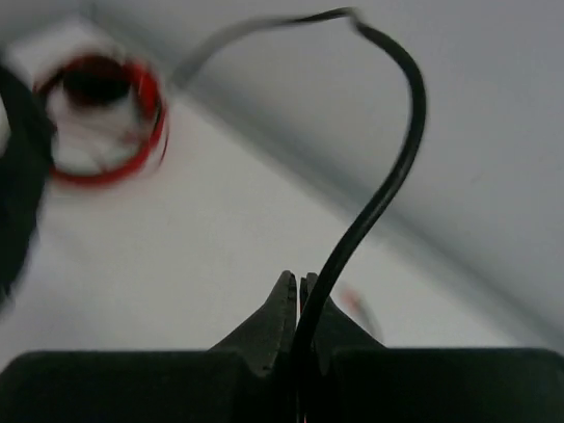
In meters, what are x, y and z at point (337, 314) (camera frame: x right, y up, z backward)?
(0.014, -0.025, -0.099)

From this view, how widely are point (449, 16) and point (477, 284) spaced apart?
1.152 ft

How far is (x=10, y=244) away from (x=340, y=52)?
47.3 centimetres

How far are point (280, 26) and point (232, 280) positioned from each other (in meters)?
0.35

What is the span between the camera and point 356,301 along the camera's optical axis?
0.51 meters

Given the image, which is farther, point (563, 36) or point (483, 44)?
point (483, 44)

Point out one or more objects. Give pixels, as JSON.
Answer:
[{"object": "cable", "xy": [412, 143]}]

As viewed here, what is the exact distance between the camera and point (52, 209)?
495 mm

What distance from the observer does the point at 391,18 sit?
459mm

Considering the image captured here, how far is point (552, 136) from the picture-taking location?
17.04 inches

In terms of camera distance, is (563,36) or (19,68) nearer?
(563,36)

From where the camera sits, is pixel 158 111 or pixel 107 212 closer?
pixel 107 212

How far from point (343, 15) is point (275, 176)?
221 millimetres

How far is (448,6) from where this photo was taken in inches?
16.25

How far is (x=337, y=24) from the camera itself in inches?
20.03

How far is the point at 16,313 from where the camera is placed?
0.44 meters

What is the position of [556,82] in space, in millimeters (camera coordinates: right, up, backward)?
(276, 130, -396)

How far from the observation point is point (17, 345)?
0.43 metres
